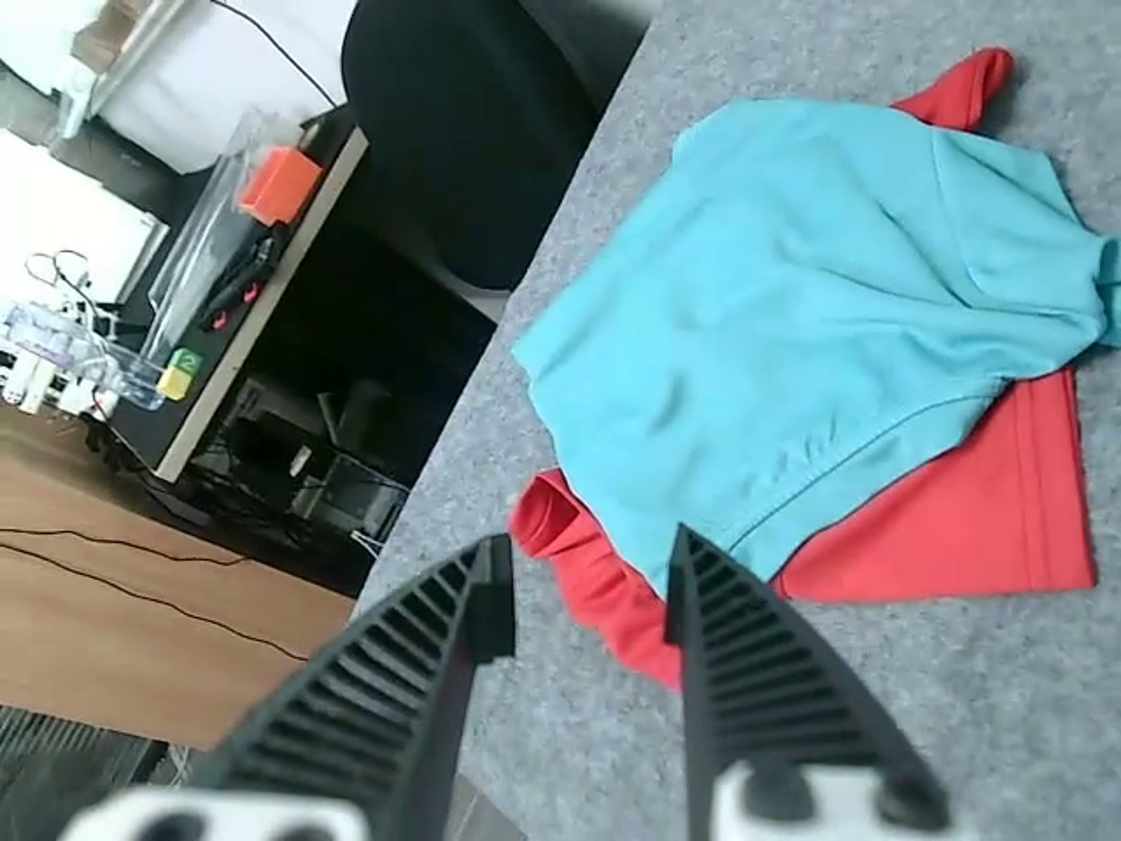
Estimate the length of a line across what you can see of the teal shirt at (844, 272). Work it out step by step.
Actual size: about 24.0 cm
Endpoints: (563, 468), (1022, 149)
Apparent size = sqrt((1022 - 563)^2 + (468 - 149)^2) = 559 px
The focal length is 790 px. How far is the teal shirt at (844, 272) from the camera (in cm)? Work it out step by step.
Distance = focal length * actual size / apparent size = 790 * 24.0 / 559 = 33.9 cm
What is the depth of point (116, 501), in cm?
122.4
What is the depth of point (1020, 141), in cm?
34.8
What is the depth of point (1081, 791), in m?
0.230
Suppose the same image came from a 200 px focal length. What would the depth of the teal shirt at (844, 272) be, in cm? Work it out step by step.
Distance = focal length * actual size / apparent size = 200 * 24.0 / 559 = 8.6 cm
